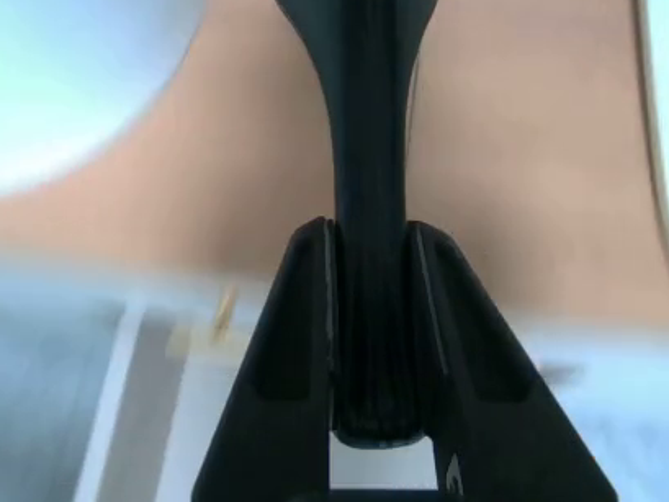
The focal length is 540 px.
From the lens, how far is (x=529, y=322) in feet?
0.66

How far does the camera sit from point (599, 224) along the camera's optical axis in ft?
0.68

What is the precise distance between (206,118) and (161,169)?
2.9cm

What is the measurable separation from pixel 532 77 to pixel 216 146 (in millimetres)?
139

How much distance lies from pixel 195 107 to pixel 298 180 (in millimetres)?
57

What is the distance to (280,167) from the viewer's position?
0.22m

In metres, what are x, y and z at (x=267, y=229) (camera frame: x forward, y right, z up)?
(0.208, -0.026, 0.008)

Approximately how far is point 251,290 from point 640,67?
7.49 inches

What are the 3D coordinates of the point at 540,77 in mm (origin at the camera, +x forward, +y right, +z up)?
(232, 89, 75)

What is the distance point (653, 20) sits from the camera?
0.23 metres

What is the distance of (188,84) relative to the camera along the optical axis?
0.23 metres

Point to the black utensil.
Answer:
[363,107]

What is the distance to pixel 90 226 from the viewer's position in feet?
0.69

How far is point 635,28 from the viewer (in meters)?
0.24

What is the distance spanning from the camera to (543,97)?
0.23 meters
